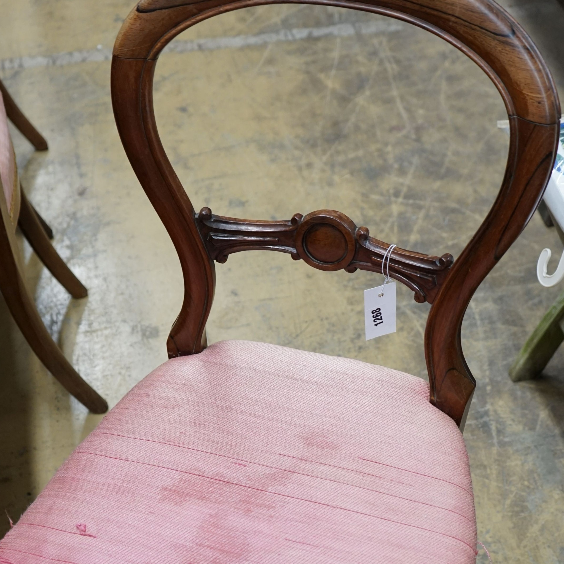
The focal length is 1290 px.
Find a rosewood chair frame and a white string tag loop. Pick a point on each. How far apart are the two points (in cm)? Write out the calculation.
Rosewood chair frame: at (320, 250), depth ≈ 126.5 cm
White string tag loop: at (386, 309), depth ≈ 130.2 cm
Gap across the image ≈ 8.7 cm
Depth gap = 130.2 - 126.5 = 3.7 cm
Straight-line distance = √(gap across the image² + depth gap²) = √(8.7² + 3.7²) = 9.5 cm
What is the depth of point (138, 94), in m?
1.22
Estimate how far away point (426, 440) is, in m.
1.30
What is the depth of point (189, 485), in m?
1.26
